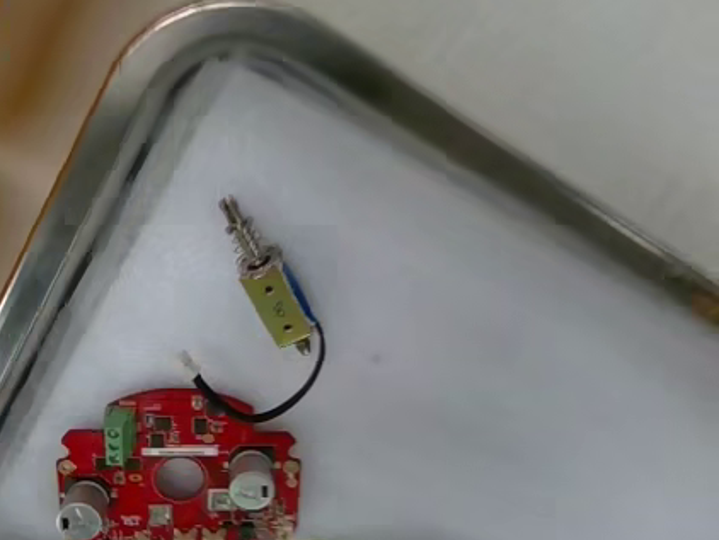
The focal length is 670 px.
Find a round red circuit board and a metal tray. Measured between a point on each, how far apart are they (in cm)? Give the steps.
Round red circuit board: pixel (176, 493), depth: about 25.7 cm
Metal tray: pixel (157, 77), depth: about 17.5 cm
Difference across the image: about 13.7 cm
Depth difference = 25.7 - 17.5 = 8.2 cm
Straight-line distance = sqrt(difference across the image^2 + depth difference^2) = sqrt(13.7^2 + 8.2^2) = 16.0 cm
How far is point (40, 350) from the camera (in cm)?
22.9
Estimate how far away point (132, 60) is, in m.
0.170
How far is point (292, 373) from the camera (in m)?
0.246
